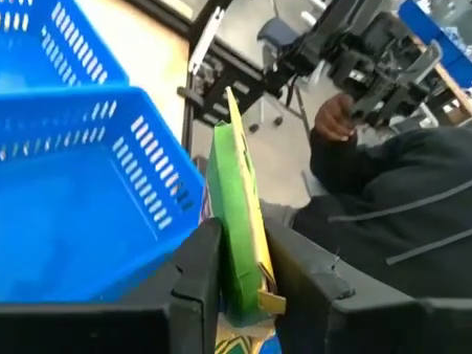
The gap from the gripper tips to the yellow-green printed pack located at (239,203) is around 16 millimeters.
